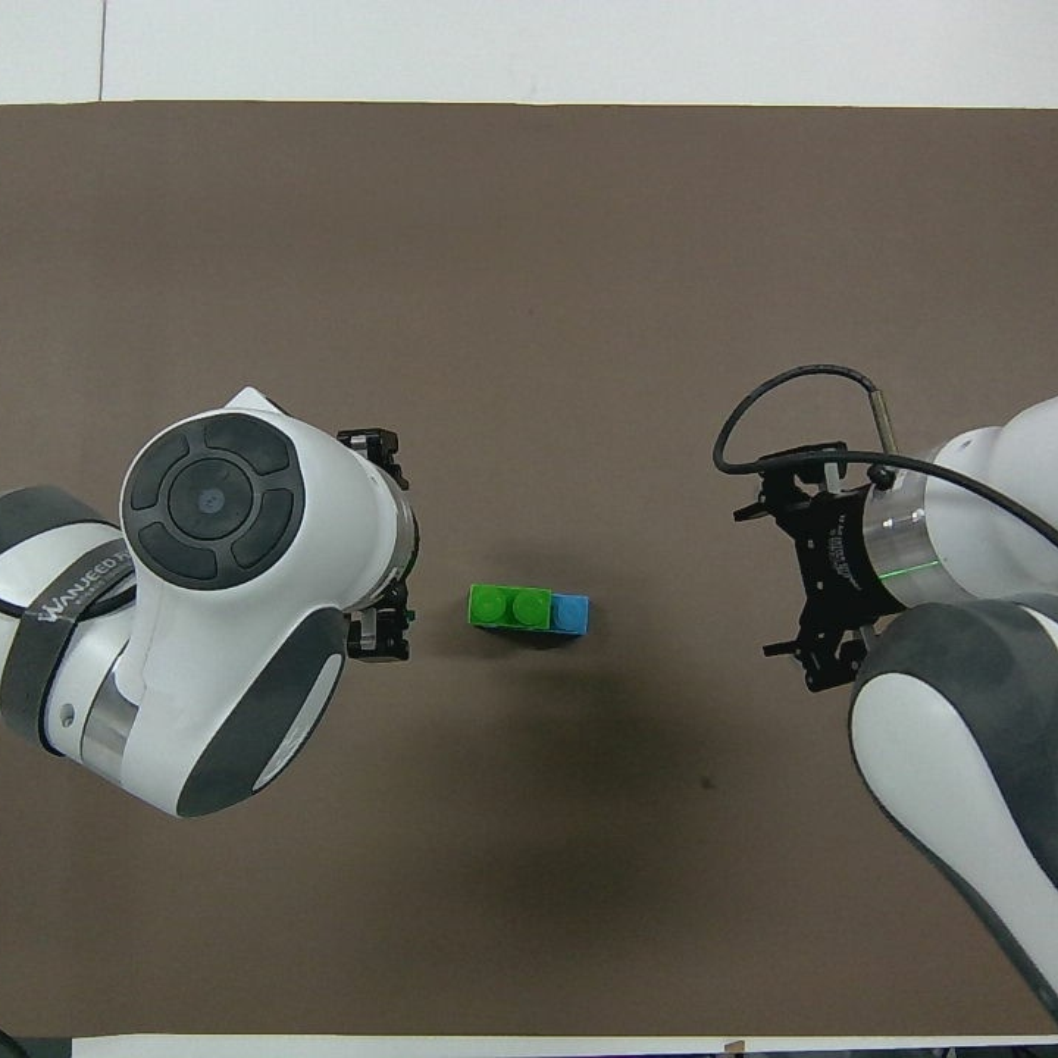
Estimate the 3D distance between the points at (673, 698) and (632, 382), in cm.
27.3
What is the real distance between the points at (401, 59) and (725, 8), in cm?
29.8
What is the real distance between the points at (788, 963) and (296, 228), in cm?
74.8
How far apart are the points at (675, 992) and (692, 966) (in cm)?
2.6
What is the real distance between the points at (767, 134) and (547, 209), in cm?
20.6
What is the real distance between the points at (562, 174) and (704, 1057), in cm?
75.5
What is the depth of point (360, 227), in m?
0.889
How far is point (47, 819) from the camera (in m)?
0.817
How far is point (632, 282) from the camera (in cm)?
88.3
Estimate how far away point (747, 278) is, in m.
0.885
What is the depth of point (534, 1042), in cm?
81.2
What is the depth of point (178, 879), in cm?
82.4
